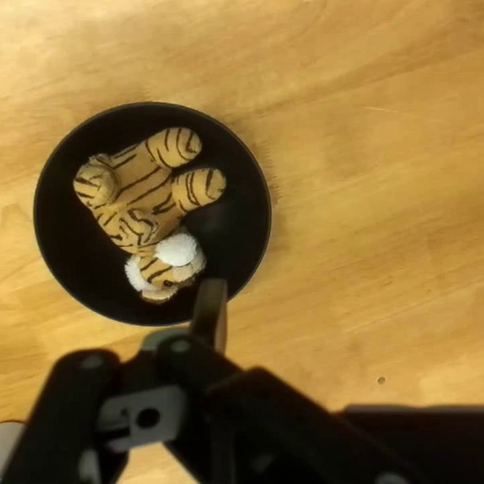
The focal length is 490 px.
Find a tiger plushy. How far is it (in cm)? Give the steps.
Pixel: (139, 194)
Edges: (127, 148), (201, 269)
Apparent span = √((201 - 127)² + (269 - 148)²) = 142 px
Real span ≈ 11.1 cm
Distance from the camera = focal length · real span / apparent span = 490 · 11.1 / 142 = 38.3 cm
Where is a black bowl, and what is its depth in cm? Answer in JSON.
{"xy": [243, 229], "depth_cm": 41.1}
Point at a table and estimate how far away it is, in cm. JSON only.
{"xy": [403, 168], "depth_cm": 45.4}
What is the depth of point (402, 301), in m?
0.497
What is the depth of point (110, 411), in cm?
10.1
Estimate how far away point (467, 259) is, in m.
0.493
